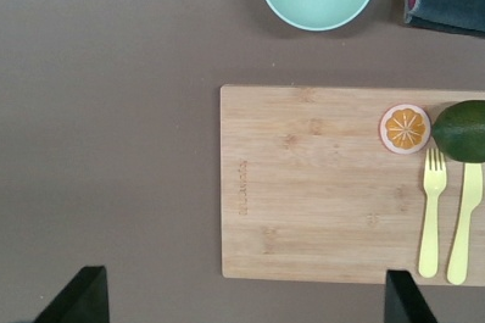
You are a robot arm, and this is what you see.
Could you work out how far sideways the hand must move to line up with the wooden cutting board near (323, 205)? Round it.

6 cm right

right of the claw: the orange slice?

yes

How far should the end effector advance along its axis to be level with the wooden cutting board? Round it.

39 cm

What's the camera's distance to the orange slice? Round it.

54 cm

